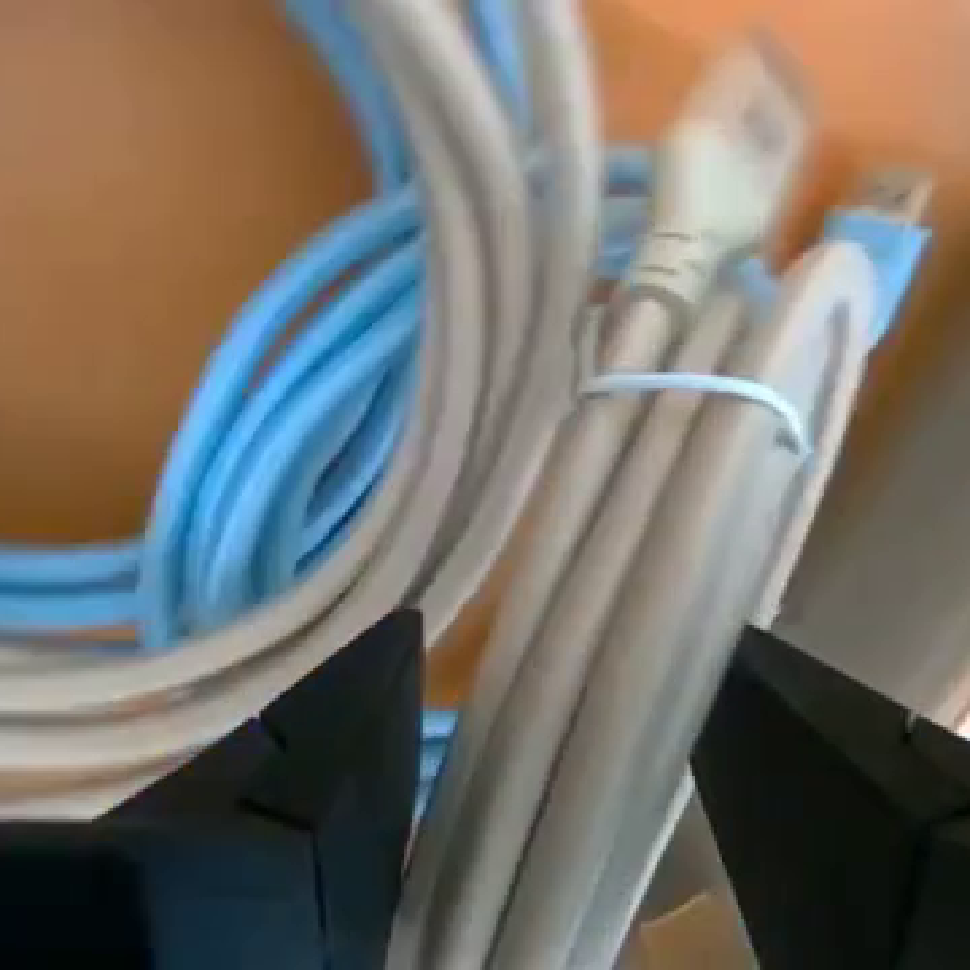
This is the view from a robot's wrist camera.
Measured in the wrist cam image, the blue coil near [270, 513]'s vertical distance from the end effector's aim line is 0.3 cm up.
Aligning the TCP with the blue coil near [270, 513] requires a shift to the left.
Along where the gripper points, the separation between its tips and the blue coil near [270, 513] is 3.5 cm.
